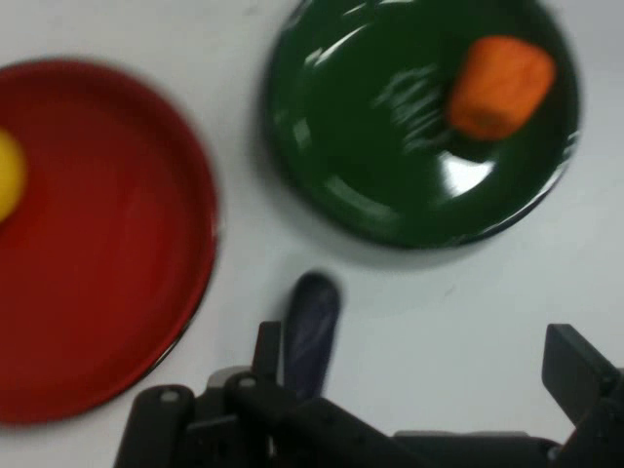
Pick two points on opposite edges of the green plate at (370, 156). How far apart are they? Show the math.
True span ≈ 22.3 cm
Edge pixels: (264, 124), (579, 124)
Apparent span = 579 - 264 = 315 px
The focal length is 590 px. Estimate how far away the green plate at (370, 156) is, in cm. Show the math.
Depth = focal length * true span / apparent span = 590 * 22.3 / 315 = 41.8 cm
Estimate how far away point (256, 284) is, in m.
0.418
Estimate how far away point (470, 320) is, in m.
0.413
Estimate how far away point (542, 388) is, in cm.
40.2
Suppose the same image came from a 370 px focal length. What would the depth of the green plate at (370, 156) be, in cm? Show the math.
Depth = focal length * true span / apparent span = 370 * 22.3 / 315 = 26.2 cm
